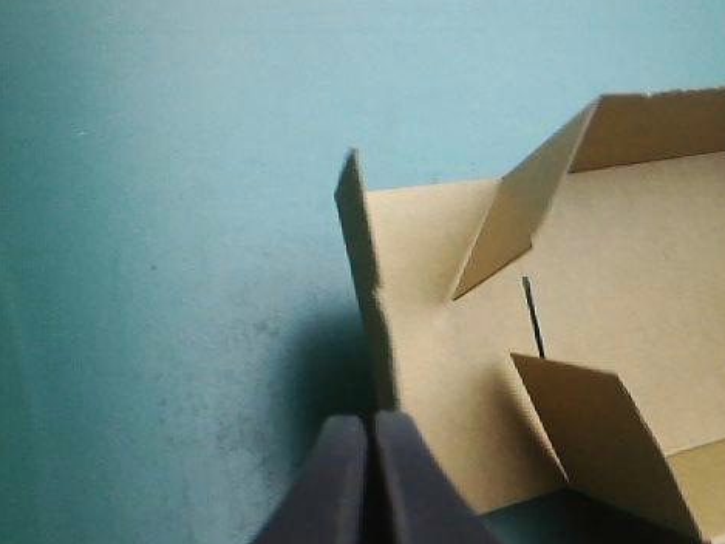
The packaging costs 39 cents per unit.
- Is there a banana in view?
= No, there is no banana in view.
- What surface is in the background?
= A plain blue-green surface
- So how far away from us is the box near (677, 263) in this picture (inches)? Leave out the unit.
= 17.2
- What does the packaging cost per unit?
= 39 cents
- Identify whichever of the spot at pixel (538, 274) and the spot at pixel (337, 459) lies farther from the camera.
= spot at pixel (538, 274)
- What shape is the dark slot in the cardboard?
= It is a thin, straight, narrow line.
